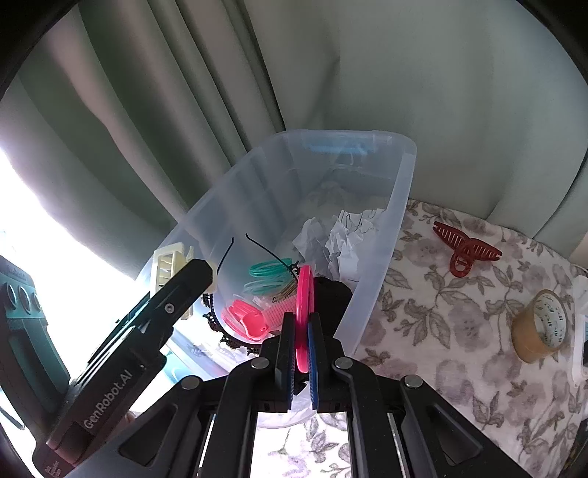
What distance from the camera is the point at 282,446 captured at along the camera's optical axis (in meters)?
0.201

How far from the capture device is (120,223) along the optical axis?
211mm

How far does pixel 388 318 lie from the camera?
0.266m

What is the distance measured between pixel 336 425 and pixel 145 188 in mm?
370

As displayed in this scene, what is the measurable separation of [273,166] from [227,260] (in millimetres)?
152

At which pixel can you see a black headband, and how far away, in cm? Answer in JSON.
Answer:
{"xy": [264, 250], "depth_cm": 35.9}

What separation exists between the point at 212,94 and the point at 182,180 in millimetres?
135

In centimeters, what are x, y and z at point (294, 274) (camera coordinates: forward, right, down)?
(28.8, -0.3, 2.0)

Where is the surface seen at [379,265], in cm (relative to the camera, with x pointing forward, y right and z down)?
(13.3, 5.1, 0.5)

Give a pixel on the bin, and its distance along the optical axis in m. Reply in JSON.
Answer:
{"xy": [396, 198], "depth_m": 0.161}

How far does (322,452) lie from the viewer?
7.34 inches

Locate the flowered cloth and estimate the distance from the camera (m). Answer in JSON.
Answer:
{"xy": [441, 331], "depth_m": 0.232}

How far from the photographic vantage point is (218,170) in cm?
31.2

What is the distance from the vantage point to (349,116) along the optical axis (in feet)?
0.930

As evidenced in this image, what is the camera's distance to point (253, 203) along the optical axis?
30.9 centimetres

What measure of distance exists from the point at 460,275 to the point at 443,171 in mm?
158

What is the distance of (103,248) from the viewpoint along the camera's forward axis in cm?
19.0

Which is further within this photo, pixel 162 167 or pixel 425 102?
pixel 162 167

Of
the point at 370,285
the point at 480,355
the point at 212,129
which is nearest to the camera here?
the point at 370,285

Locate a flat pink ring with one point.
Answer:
(304,312)

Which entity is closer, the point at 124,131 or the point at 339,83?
the point at 124,131
